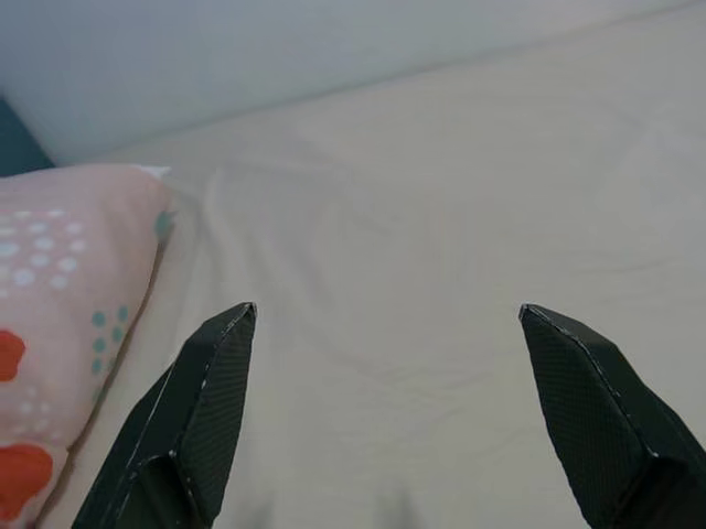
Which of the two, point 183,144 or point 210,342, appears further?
point 183,144

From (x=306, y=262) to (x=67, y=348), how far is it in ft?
0.73

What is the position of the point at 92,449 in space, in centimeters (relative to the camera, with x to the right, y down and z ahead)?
(-20.9, 15.4, 35.8)

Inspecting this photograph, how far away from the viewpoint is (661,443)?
67mm

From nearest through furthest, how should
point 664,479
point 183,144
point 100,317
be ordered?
point 664,479 < point 100,317 < point 183,144

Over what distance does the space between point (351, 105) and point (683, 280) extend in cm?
61.6

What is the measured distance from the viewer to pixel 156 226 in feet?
1.77

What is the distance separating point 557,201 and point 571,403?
40.8 cm

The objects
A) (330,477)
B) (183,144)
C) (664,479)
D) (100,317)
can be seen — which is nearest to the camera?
(664,479)

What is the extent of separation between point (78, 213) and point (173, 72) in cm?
49.6

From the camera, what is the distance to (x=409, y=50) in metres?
0.85

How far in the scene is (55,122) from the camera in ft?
2.82

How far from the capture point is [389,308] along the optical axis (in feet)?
1.28

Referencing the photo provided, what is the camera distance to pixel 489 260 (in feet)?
1.34

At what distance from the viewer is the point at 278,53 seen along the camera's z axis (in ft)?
2.73

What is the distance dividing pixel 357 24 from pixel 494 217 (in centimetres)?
55.3

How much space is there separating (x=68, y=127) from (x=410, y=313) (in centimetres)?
82.4

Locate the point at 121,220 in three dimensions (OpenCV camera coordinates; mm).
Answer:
(-246, -40, 479)

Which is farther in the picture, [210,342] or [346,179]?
[346,179]

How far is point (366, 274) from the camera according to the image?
0.43m

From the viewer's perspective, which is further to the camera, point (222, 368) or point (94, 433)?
point (94, 433)

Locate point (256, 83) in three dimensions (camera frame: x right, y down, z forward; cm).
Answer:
(-18.0, -33.2, 84.8)

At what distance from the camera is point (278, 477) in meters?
0.29
